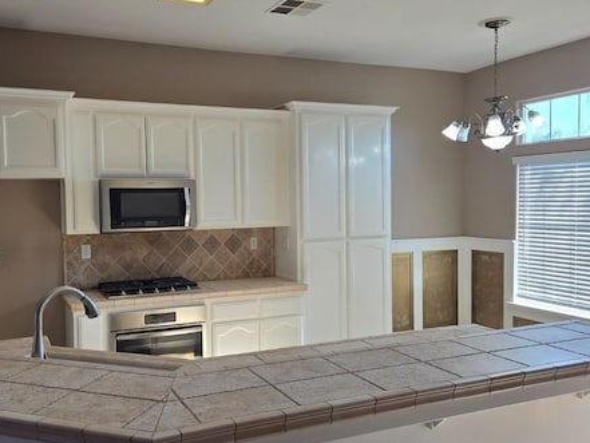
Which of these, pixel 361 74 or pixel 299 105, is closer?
pixel 299 105

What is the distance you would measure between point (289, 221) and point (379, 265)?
94 cm

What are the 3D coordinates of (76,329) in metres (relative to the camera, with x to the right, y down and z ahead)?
(-1.49, 0.74, 3.60)

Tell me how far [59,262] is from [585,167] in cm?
434

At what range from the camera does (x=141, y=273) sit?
14.2ft

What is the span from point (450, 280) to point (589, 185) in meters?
1.72

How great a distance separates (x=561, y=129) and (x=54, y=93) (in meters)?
4.18

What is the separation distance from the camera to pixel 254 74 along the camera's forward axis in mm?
4827

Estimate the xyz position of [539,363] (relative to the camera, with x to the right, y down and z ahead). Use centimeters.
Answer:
(73, 43, 170)

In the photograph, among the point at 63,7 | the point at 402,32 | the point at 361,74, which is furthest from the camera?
the point at 361,74

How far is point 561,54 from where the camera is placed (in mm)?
4897

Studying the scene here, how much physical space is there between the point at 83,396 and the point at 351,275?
358 centimetres

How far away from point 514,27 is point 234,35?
7.09 feet

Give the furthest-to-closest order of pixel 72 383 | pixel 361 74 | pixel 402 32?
pixel 361 74
pixel 402 32
pixel 72 383

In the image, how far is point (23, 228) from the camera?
3960mm

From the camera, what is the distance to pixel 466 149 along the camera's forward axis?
5928 millimetres

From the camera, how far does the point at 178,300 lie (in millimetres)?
3894

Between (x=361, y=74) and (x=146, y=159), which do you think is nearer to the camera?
(x=146, y=159)

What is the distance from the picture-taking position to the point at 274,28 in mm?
4138

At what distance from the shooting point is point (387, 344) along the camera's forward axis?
2062mm

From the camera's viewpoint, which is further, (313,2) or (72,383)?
(313,2)

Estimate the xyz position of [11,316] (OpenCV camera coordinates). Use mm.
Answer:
(-2142, 719, 3943)

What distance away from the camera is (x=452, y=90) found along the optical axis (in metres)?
5.87
